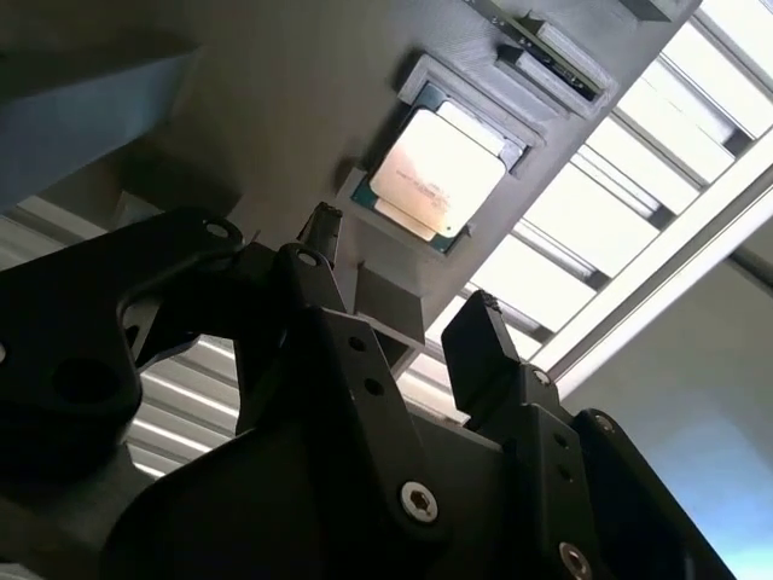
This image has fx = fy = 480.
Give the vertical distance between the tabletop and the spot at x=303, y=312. 11.8 centimeters.
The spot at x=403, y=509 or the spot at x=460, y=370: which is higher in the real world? The spot at x=403, y=509.
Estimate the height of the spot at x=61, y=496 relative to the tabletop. 15.9 centimeters.
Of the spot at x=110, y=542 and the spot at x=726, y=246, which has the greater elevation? The spot at x=110, y=542.
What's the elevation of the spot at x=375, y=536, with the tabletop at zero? 16.2 centimeters.
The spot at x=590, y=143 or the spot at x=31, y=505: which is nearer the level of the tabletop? The spot at x=590, y=143.
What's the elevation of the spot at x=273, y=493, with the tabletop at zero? 15.5 centimeters.
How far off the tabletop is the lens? 19.3 centimeters.
